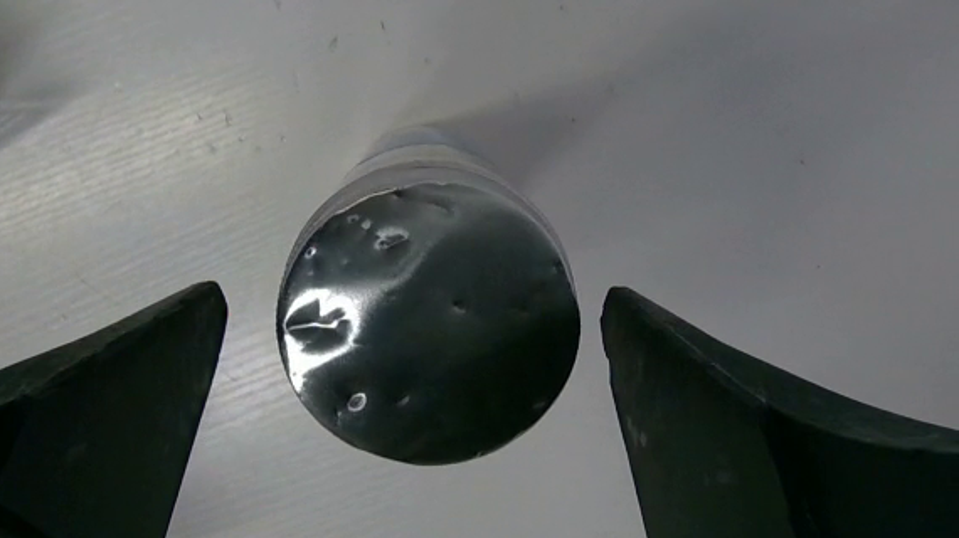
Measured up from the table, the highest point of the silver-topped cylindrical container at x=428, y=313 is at 15.3 cm.
